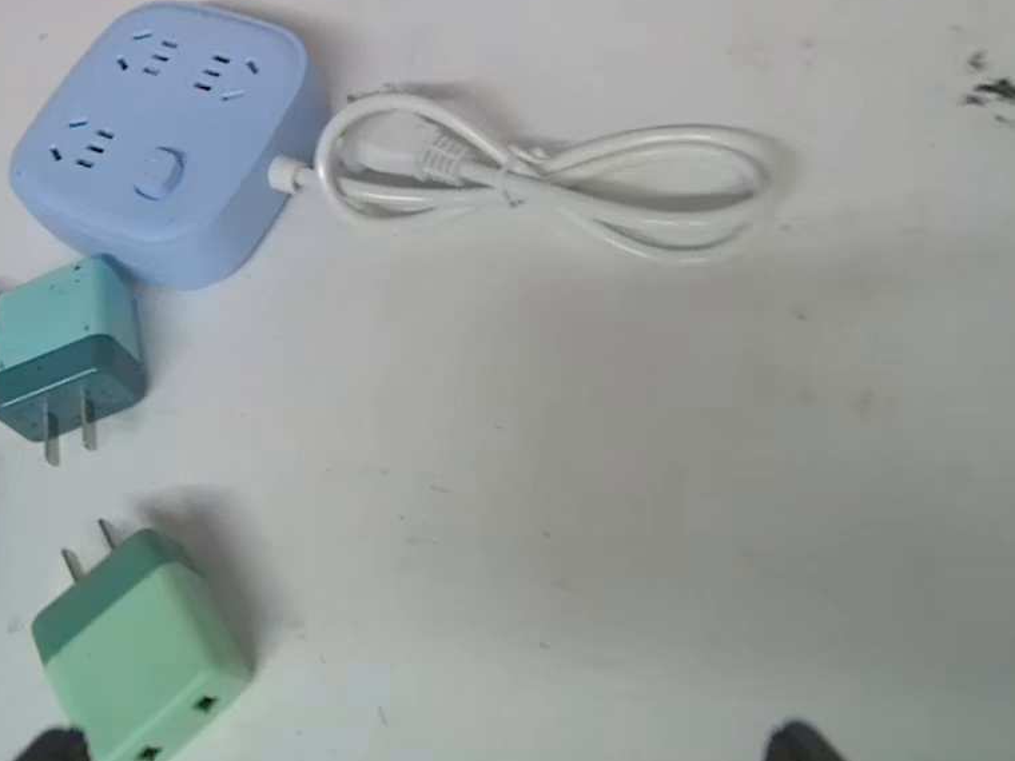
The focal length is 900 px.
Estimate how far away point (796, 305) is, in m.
0.27
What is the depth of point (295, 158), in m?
0.32
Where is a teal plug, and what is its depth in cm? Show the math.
Location: (72, 371)
Endpoints: (33, 282), (96, 434)
Size in the image = √((96 − 33)² + (434 − 282)²) = 165 px
Physical size ≈ 5.3 cm
Distance from the camera = focal length × physical size / size in the image = 900 × 5.3 / 165 = 28.9 cm
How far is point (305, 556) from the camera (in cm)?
26.4
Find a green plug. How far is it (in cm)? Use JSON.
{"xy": [143, 660], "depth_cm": 23.2}
